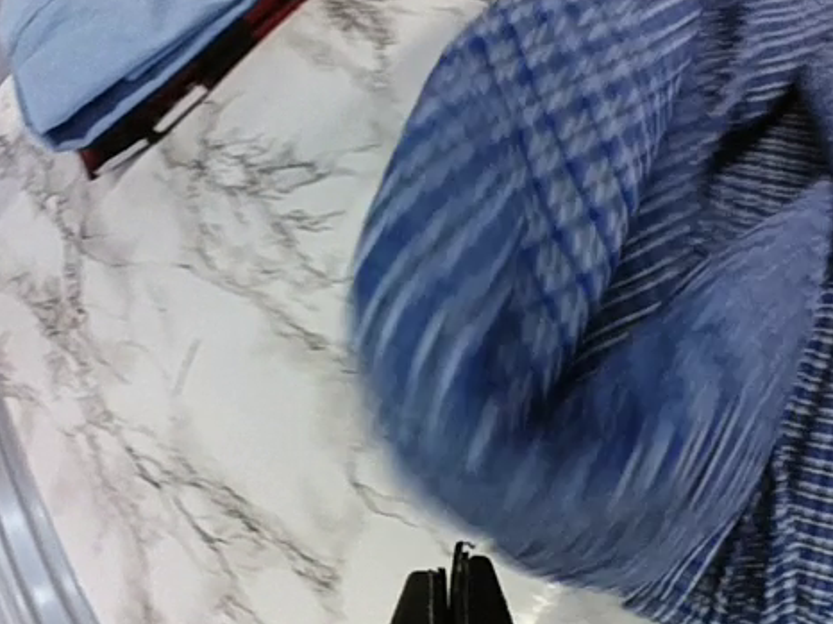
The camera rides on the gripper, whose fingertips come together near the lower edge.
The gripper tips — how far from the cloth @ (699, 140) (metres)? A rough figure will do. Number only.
0.17
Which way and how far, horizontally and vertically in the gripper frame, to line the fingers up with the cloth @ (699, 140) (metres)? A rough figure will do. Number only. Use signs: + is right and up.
(0.09, 0.05)
